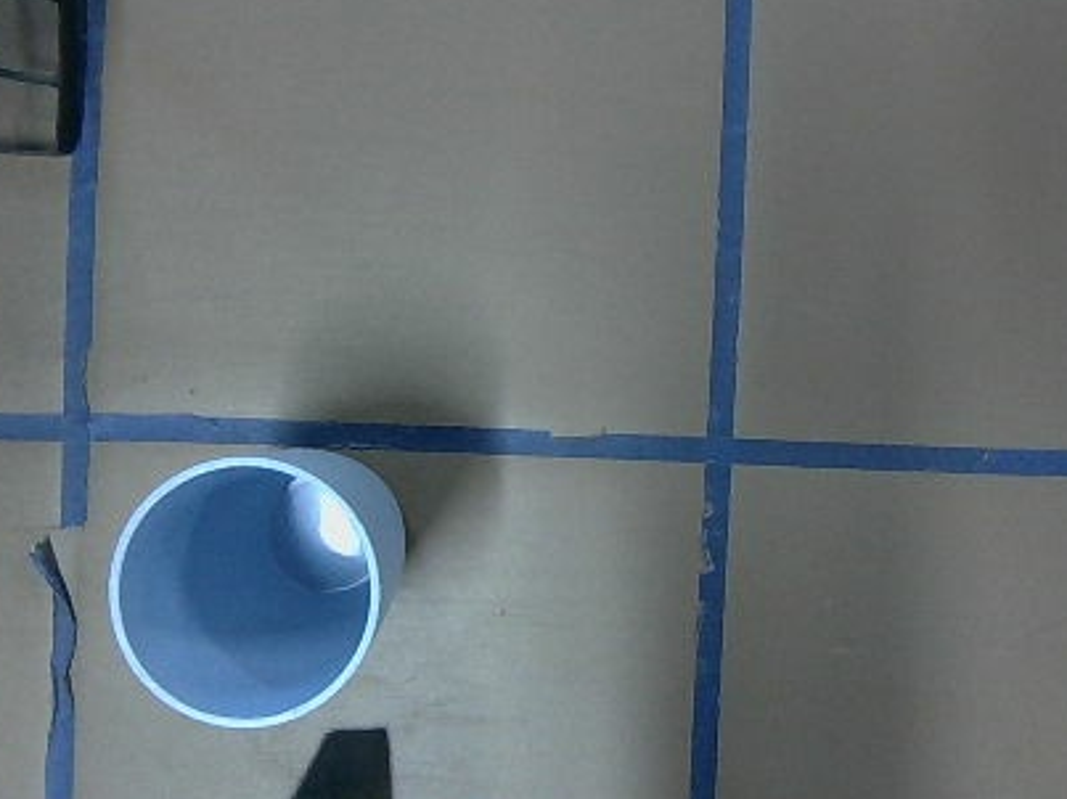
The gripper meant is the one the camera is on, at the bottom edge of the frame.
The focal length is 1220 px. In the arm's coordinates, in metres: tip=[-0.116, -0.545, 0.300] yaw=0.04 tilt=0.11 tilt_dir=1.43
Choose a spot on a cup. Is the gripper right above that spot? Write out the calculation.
Cup: at (260, 591)
Going straight down, the gripper lands at: (663, 474)
Gap right in the image ≈ -0.148 m
Gap up in the image ≈ -0.038 m
Image right, in the arm's axes = (cos(yaw), sin(yaw)) = (cos(0.04), sin(0.04)) = (0.999, 0.040)
Image up, in the arm's axes = (-sin(yaw), cos(yaw)) = (-0.040, 0.999)
Move = gap right × image right + gap up × image up = -0.148 × (0.999, 0.040) + (-0.038) × (-0.040, 0.999) = (-0.146, -0.044) m
Goal = tip + move = (-0.116, -0.545) + (-0.146, -0.044) = (-0.262, -0.589) m
Length of the move = √((-0.146)² + (-0.044)²) = 0.152 m
Lined up (within 0.02 m)? 0.152 ≥ 0.02, so no
